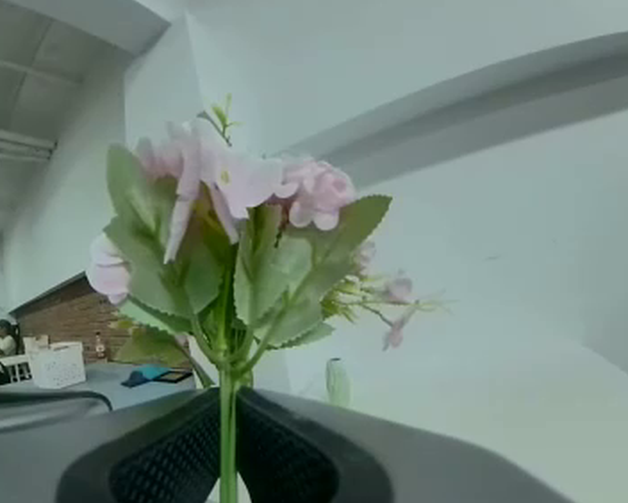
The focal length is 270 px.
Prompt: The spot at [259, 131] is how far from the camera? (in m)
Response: Roughly 0.79 meters from the viewpoint.

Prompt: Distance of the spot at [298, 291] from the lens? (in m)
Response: Roughly 0.11 meters from the viewpoint.

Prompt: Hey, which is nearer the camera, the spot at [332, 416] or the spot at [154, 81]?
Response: I'd say the spot at [332, 416].

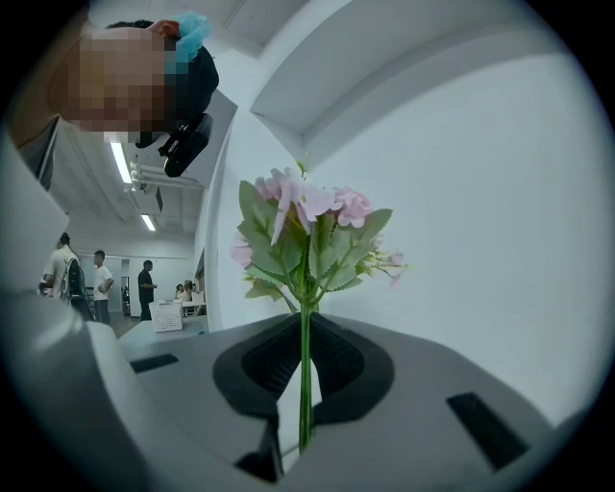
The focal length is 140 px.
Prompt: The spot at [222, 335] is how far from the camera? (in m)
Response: Roughly 0.06 meters from the viewpoint.

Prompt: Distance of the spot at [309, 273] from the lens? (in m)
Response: Roughly 0.10 meters from the viewpoint.

